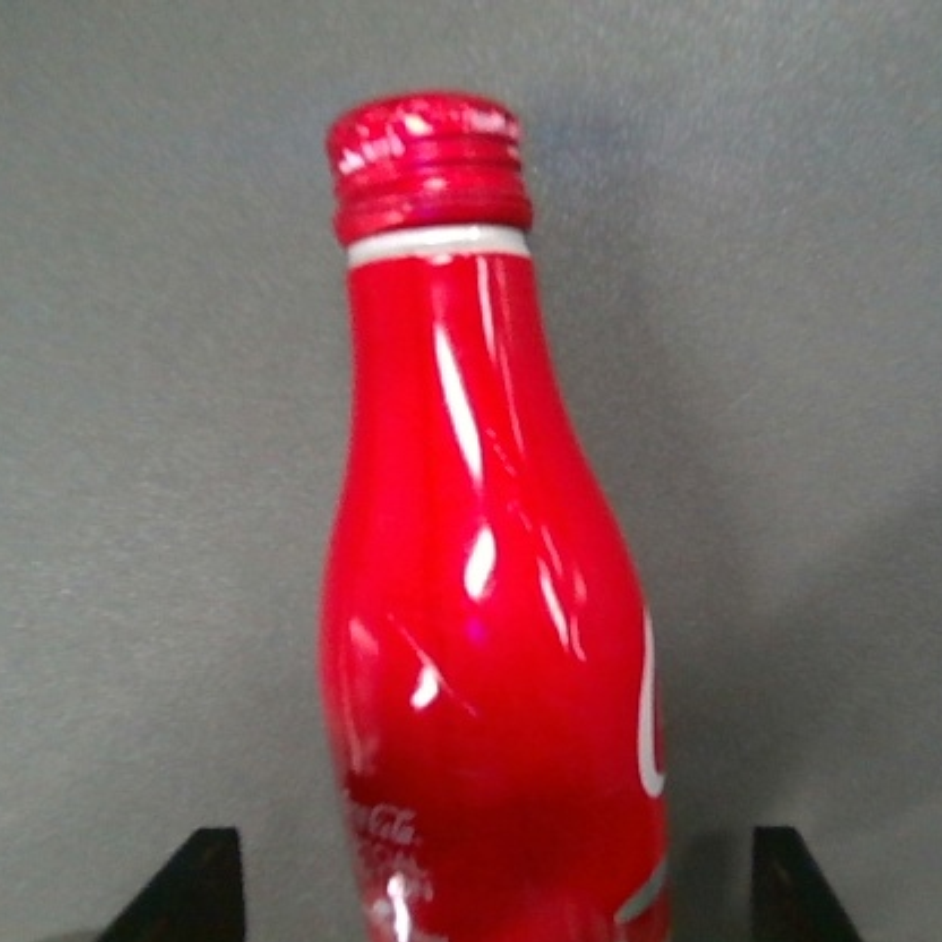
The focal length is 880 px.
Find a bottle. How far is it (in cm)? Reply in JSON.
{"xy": [483, 617], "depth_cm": 11.1}
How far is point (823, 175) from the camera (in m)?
0.146
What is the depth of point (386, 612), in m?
0.114
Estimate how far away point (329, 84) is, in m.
0.147
